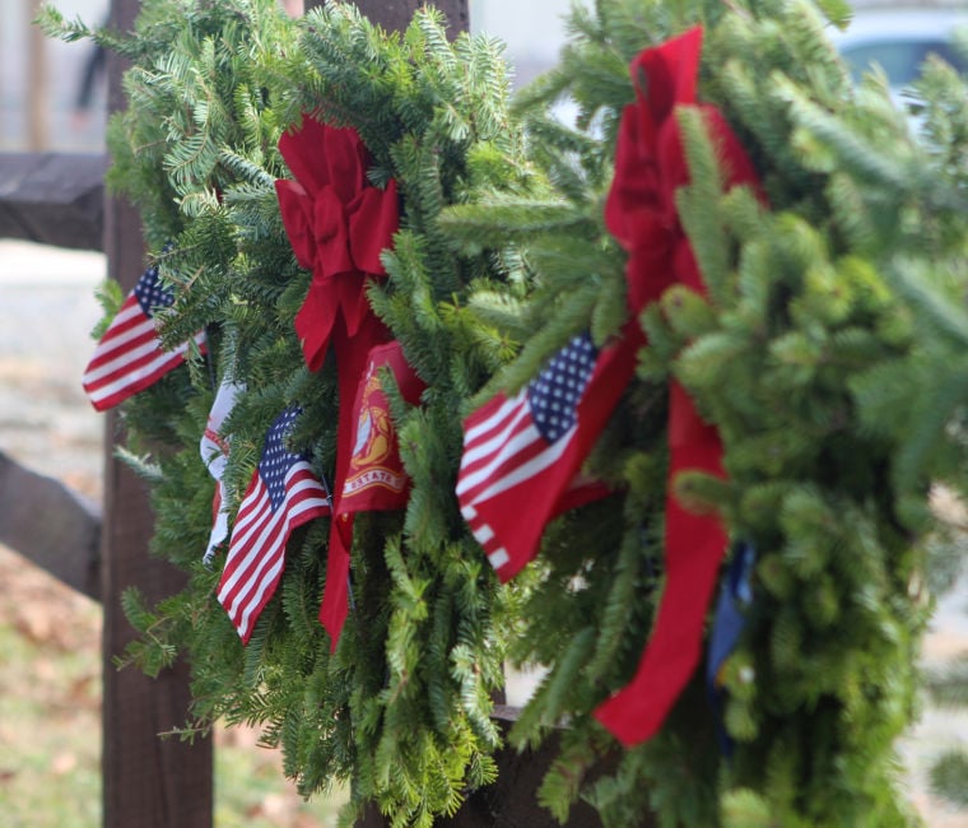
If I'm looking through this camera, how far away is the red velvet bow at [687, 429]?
Around 1.091 metres.
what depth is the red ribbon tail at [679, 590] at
Looks like 1.090 metres.
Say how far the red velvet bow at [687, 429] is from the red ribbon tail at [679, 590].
0.093 metres or so.
